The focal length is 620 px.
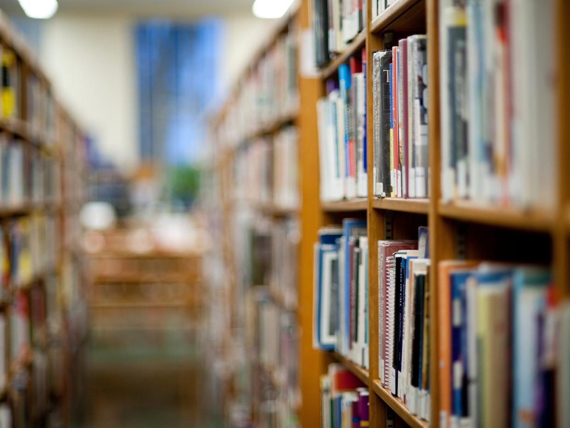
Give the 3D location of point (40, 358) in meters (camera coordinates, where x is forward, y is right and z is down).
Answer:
(3.63, -1.43, 0.84)

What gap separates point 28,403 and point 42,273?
30.9 inches

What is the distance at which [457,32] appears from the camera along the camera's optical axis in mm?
1057

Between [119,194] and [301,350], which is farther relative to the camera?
[119,194]

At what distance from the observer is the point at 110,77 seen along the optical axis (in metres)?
10.6

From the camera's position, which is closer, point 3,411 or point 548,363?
point 548,363

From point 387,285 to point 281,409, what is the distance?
63.4 inches

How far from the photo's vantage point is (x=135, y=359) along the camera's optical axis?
6285 mm

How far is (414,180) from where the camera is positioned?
4.31 feet

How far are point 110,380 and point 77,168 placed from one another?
204 centimetres

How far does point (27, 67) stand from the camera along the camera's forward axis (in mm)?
3367

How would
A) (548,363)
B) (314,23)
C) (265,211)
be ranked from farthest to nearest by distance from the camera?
1. (265,211)
2. (314,23)
3. (548,363)

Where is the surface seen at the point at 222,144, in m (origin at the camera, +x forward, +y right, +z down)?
(5.60, -0.56, -0.62)

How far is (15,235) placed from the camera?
297cm

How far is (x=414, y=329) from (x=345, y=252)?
50 centimetres

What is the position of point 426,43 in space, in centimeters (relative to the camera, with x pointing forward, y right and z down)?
(127, 29, -35)

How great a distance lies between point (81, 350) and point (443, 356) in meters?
5.12

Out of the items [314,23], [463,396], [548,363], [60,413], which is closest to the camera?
[548,363]

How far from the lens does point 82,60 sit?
1052 centimetres

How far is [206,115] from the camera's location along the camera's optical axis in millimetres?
7488

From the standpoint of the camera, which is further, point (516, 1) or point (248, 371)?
point (248, 371)

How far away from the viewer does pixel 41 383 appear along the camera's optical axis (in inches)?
144

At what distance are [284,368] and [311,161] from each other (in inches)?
40.5
